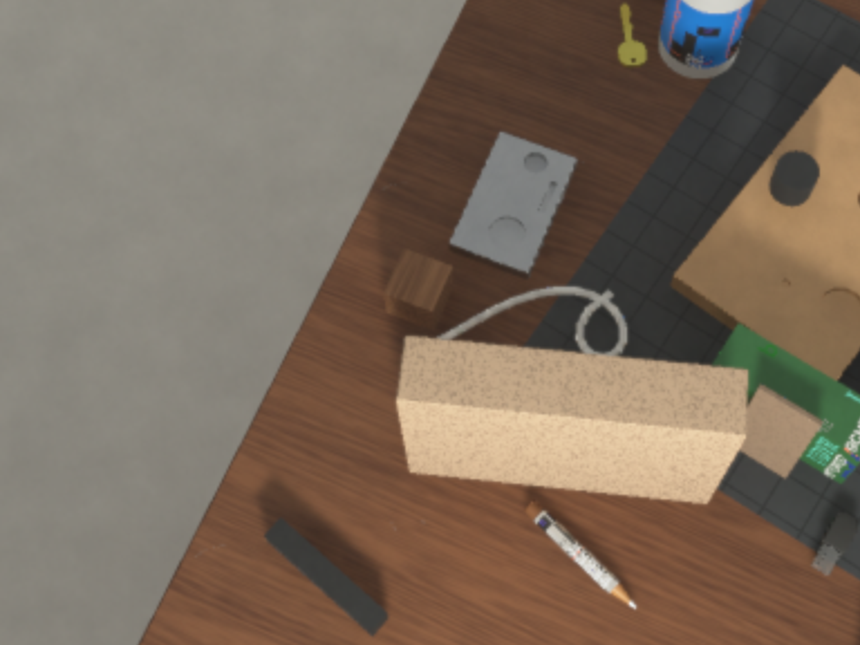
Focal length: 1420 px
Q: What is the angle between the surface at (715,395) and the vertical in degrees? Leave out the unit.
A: 90
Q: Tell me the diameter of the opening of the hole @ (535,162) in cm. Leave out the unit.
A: 1.7
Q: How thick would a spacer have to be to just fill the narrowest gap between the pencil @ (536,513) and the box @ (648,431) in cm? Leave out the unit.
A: 1.1
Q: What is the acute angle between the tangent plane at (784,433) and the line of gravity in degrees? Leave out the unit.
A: 12
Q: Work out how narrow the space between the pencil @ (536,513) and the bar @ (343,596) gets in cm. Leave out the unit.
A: 10.6
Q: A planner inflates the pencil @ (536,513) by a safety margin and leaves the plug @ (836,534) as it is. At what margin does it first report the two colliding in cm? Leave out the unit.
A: 11.2
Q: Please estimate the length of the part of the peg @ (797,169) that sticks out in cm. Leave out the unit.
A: 2.7
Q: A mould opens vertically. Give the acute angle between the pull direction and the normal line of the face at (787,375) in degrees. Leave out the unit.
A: 0
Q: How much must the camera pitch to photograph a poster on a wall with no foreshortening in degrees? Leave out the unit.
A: 69
